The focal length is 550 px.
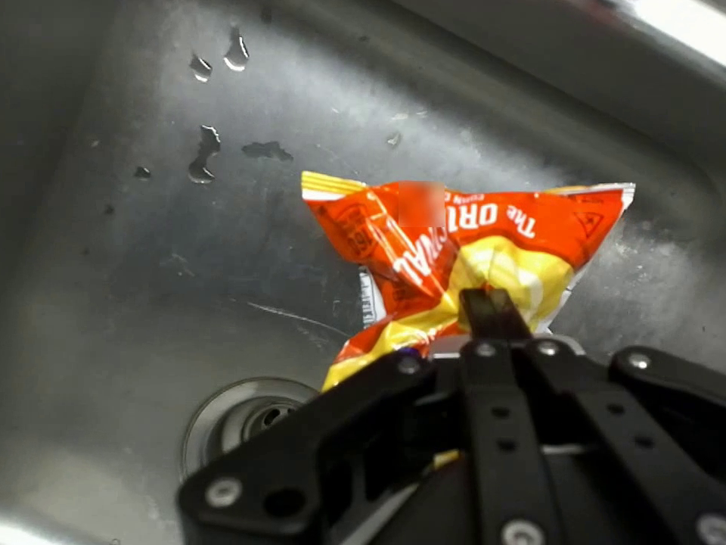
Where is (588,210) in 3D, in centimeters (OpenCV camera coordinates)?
(6.9, -1.9, 16.7)

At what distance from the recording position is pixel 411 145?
318 mm

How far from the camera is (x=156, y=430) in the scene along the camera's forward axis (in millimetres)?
360

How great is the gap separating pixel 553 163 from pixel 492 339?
214mm

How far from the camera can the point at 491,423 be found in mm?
91

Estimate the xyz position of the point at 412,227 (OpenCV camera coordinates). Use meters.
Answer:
(0.016, -0.014, 0.173)

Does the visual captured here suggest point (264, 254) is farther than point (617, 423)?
Yes

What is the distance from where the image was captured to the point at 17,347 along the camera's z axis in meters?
0.345

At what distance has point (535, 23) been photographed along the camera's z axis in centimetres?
22.3

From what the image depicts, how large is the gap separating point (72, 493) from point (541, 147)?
1.194 feet

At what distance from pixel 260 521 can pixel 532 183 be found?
27.9 cm

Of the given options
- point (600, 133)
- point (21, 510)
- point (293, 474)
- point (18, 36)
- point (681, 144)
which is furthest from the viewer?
point (21, 510)

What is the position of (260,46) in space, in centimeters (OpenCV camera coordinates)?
(-5.7, -12.7, 31.1)

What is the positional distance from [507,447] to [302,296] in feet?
0.854

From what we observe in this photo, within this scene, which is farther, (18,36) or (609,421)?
(18,36)

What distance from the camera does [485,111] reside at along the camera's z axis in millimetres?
311

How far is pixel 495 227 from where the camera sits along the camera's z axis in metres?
0.167

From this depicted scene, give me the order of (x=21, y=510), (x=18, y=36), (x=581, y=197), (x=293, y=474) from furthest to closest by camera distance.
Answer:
(x=21, y=510)
(x=18, y=36)
(x=581, y=197)
(x=293, y=474)

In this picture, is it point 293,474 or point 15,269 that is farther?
point 15,269

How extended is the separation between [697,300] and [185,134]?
30.5 cm

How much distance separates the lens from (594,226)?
0.541 feet

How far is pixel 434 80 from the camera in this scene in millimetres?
309

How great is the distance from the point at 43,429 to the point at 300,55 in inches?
11.04
